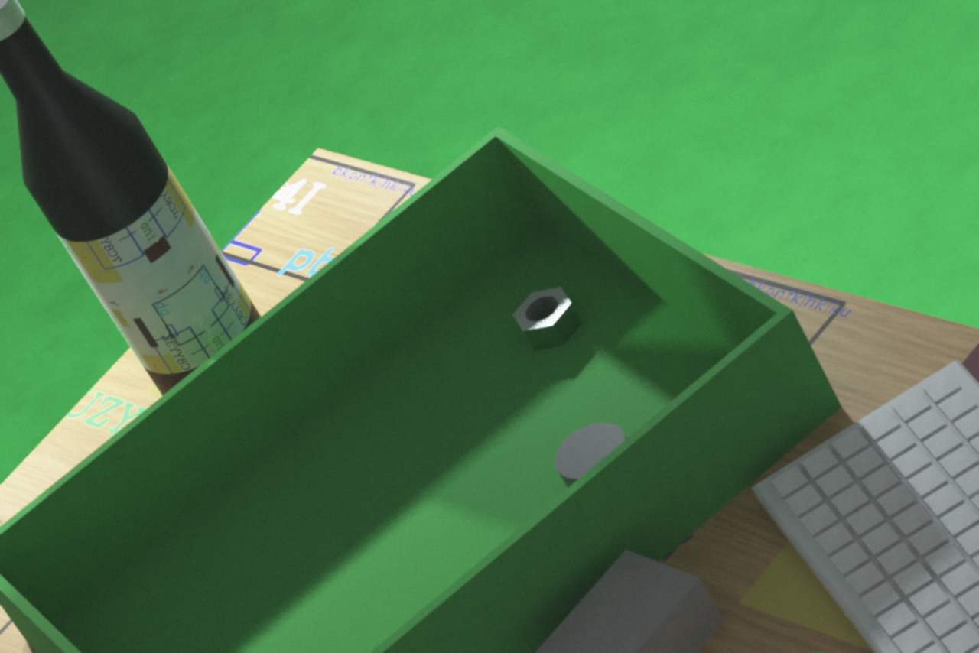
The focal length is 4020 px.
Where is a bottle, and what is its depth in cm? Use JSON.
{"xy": [120, 212], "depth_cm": 230.4}
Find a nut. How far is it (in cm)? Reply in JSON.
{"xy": [547, 319], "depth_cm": 230.5}
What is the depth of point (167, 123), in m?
3.939
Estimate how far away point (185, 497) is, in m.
2.336
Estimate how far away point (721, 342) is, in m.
2.253
